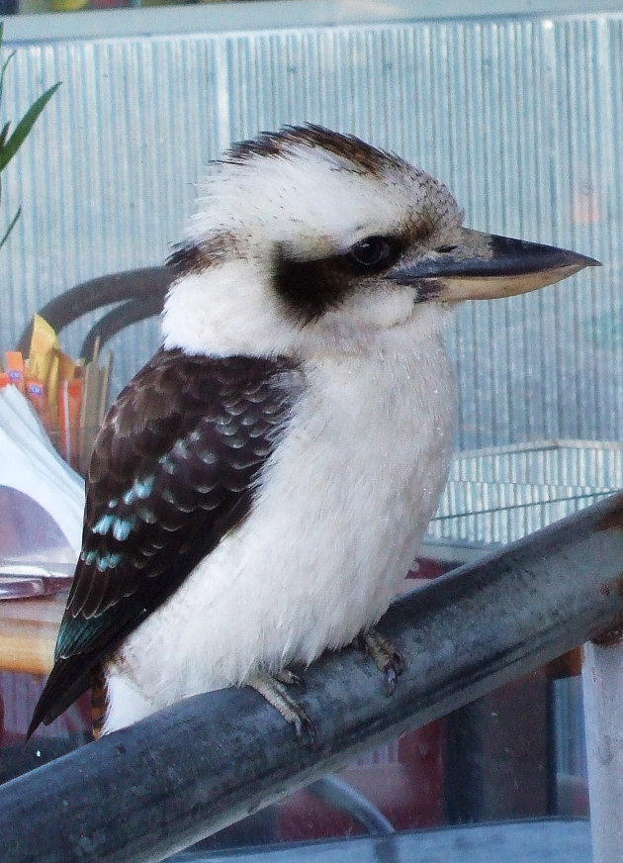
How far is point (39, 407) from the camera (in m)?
2.26
